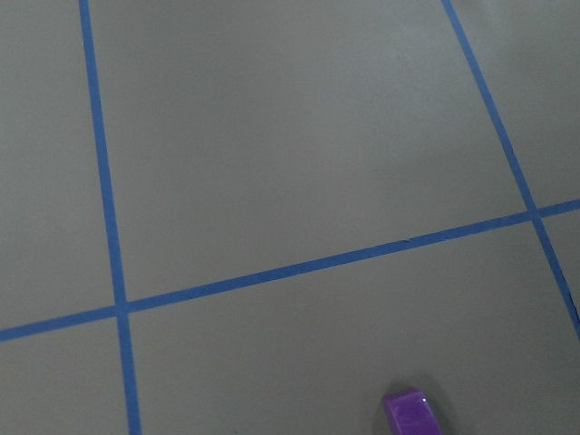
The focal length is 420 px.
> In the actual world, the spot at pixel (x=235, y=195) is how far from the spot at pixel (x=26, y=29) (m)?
0.301 m
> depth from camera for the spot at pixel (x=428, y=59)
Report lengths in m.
0.470 m
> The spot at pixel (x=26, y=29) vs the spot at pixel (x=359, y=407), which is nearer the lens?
the spot at pixel (x=359, y=407)
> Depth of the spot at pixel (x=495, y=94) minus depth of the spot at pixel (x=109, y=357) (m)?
0.092 m
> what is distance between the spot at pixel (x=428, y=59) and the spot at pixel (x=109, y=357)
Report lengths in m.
0.445 m
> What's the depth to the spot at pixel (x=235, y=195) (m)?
0.417 m
